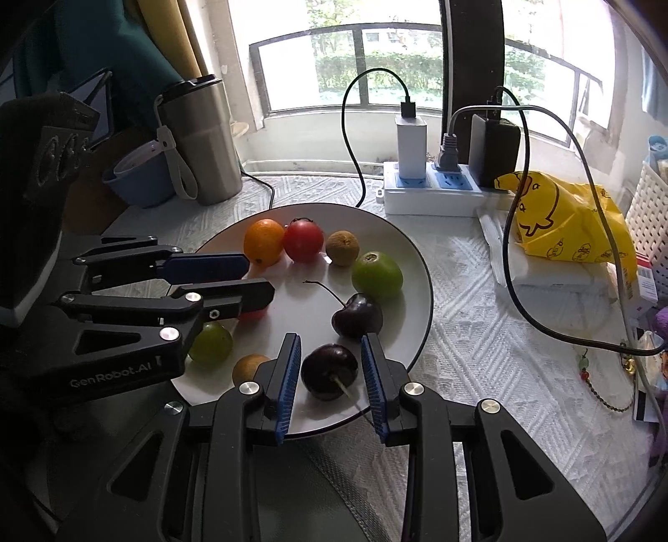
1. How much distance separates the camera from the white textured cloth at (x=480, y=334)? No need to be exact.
About 0.14 metres
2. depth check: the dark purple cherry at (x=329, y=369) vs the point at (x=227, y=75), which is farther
The point at (x=227, y=75)
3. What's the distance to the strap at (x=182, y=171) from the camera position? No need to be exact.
About 0.25 metres
